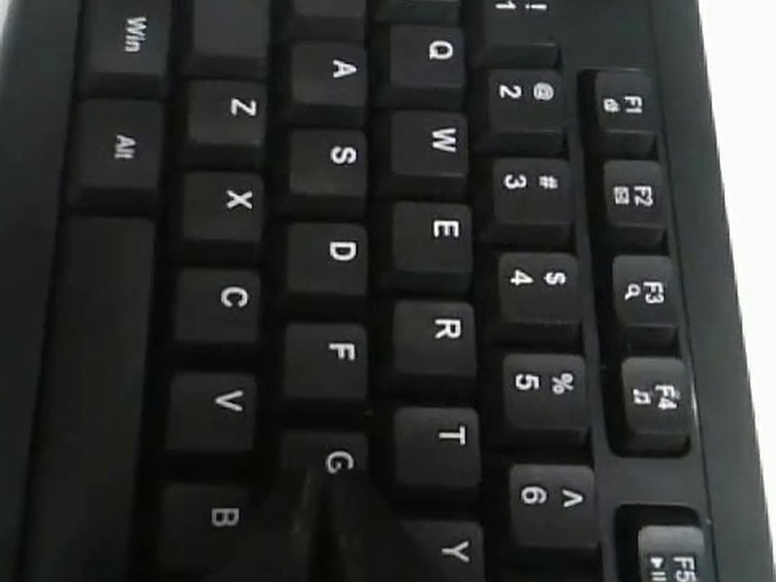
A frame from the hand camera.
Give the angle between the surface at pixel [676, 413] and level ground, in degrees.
2
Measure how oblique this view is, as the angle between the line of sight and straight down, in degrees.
22
